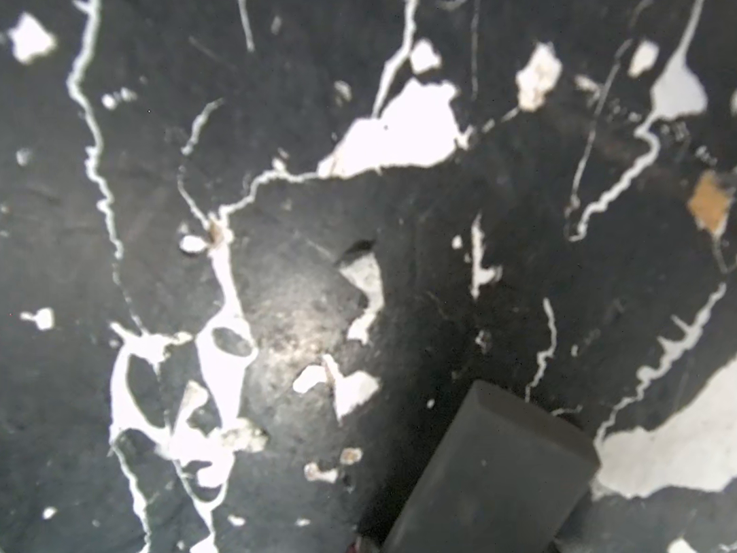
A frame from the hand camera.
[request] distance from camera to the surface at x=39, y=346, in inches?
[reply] 3.7 in
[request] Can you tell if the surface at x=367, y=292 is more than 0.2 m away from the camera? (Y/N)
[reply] N
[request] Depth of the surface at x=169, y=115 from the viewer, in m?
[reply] 0.079 m
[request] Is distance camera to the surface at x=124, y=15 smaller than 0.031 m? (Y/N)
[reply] N
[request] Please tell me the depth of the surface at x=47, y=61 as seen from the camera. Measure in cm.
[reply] 8.0 cm
